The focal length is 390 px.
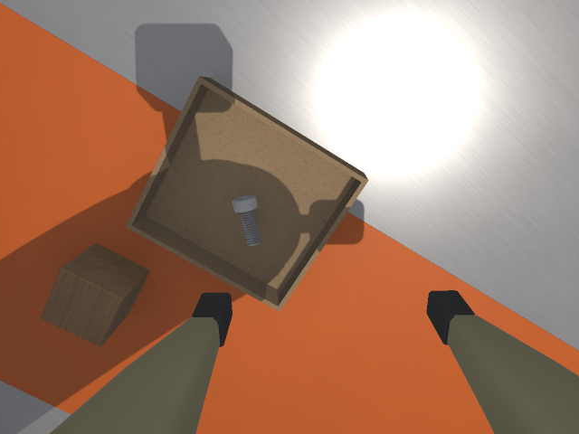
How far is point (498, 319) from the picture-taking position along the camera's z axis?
0.277m

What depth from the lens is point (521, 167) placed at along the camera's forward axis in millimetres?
244

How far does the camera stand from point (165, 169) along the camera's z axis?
24.9 cm

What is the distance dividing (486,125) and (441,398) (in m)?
0.207

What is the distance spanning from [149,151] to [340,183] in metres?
0.126

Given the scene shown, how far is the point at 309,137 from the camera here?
248 millimetres

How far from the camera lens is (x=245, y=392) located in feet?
1.022

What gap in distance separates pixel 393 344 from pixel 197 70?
233mm

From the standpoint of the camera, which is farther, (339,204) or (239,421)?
(239,421)

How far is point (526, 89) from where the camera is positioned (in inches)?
9.06

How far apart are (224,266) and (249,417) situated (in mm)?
140

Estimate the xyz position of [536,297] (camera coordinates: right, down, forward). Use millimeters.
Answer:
(174, 56, 270)

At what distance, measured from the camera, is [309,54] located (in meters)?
0.233

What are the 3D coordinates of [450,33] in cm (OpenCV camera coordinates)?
(9.3, -10.6, 22.4)

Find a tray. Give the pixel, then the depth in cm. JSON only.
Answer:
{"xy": [235, 166], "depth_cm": 25.3}

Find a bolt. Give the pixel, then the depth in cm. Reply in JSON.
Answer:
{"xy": [248, 217], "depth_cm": 25.0}

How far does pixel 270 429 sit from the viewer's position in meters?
0.321

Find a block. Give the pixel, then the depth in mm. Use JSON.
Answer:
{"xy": [94, 294], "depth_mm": 244}
